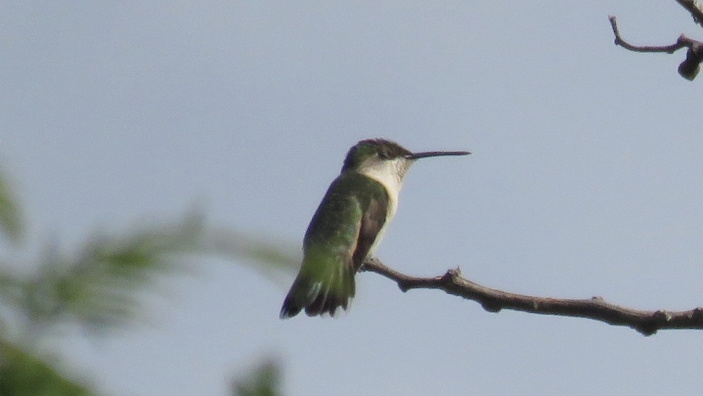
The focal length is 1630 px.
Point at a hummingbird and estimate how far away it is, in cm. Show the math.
Pixel: (350, 224)
Edges: (291, 316), (396, 143)
Size in the image = √((396 - 291)² + (316 - 143)²) = 202 px
Physical size ≈ 6.4 cm
Depth = focal length · physical size / size in the image = 1630 · 6.4 / 202 = 51.6 cm
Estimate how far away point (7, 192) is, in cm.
24.0
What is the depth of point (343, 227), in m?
0.509
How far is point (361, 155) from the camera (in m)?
0.587
